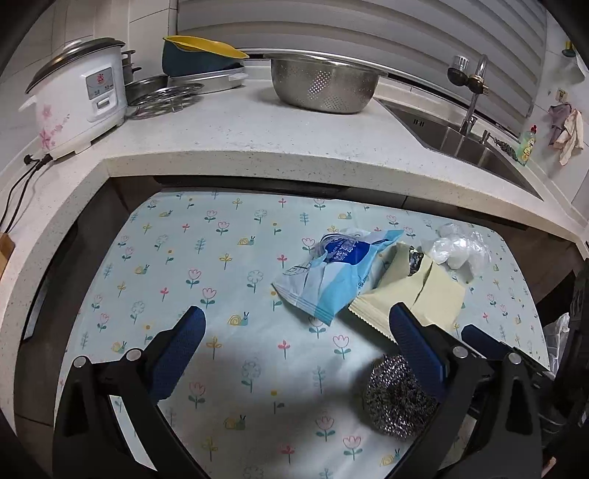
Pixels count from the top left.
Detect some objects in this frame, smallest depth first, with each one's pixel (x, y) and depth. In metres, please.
steel wool scrubber: [397, 404]; 0.119 m
beige packet: [433, 297]; 0.165 m
blue plastic package: [342, 267]; 0.184 m
clear plastic bag: [455, 247]; 0.231 m
stainless steel colander: [313, 82]; 0.354 m
stainless steel sink: [436, 134]; 0.664 m

